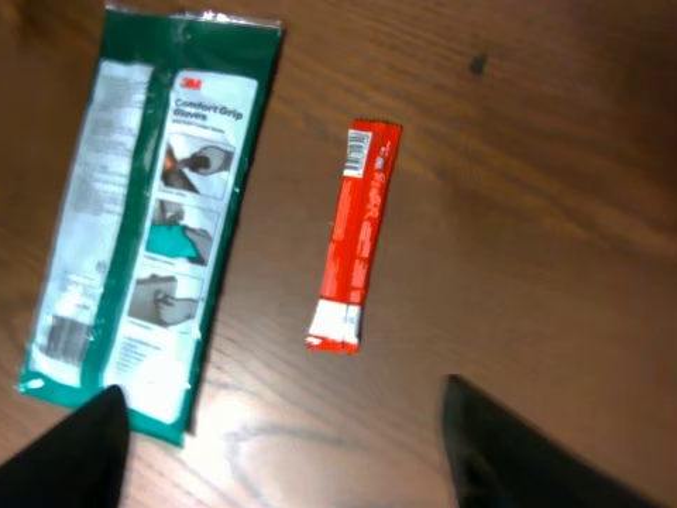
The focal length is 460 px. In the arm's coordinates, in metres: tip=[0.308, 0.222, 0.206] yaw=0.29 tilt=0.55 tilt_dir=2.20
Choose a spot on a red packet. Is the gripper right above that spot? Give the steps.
Red packet: at (333, 333)
Going straight down, the gripper lands at: (342, 332)
Gap right in the picture ≈ -0.006 m
Gap up in the picture ≈ -0.001 m
Picture right, in the arm's axes = (cos(yaw), sin(yaw)) = (cos(0.29), sin(0.29)) = (0.958, 0.286)
Picture up, in the arm's axes = (-sin(yaw), cos(yaw)) = (-0.286, 0.958)
Move = gap right × picture right + gap up × picture up = -0.006 × (0.958, 0.286) + (-0.001) × (-0.286, 0.958) = (-0.005, -0.003) m
Goal = tip + move = (0.308, 0.222) + (-0.005, -0.003) = (0.303, 0.219) m
Distance to move = √((-0.005)² + (-0.003)²) = 0.006 m
Lined up (within 0.02 m)? 0.006 < 0.02, so yes
